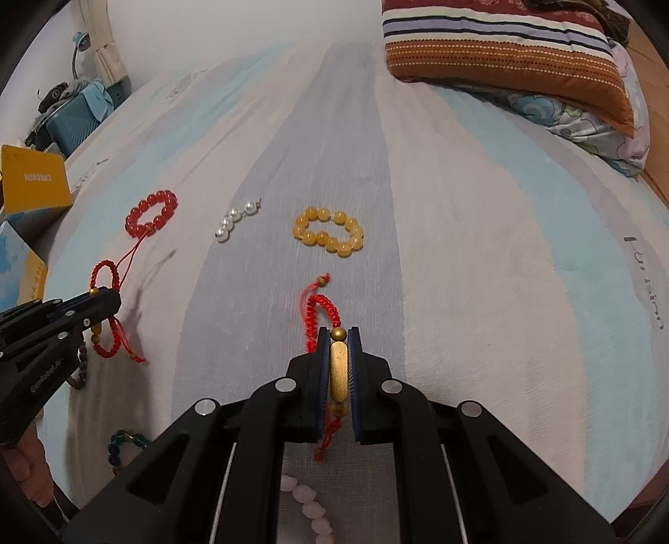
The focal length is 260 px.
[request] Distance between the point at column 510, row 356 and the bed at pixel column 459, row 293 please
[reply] 2.3 inches
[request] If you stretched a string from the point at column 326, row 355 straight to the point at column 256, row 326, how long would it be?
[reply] 3.1 inches
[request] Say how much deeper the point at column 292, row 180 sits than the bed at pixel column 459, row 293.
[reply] 2.9 inches
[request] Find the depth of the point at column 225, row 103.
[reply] 17.3 inches
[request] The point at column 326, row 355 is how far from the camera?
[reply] 3.7 inches
